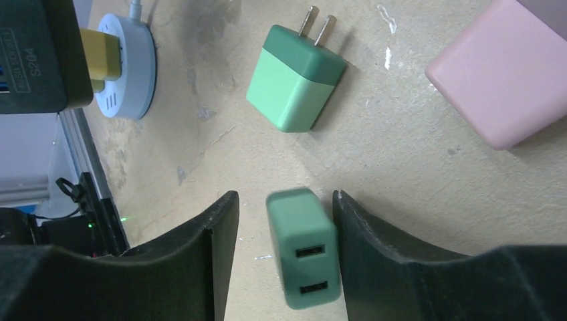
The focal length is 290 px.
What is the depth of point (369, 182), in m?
0.15
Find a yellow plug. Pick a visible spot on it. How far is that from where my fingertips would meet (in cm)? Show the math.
Where the fingertips would meet: at (285, 195), depth ≈ 15.0 cm
Yellow plug: at (101, 43), depth ≈ 27.0 cm
Forward = object depth - fingertip depth = 27.0 - 15.0 = 12.0 cm
Right of the fingertips ≈ -17.5 cm
Down from the fingertips ≈ -12.9 cm
Distance = √(forward² + right² + down²) = √(12.0² + (-17.5)² + (-12.9)²) = 24.8 cm
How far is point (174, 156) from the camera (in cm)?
28.6
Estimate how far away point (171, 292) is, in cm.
6.5
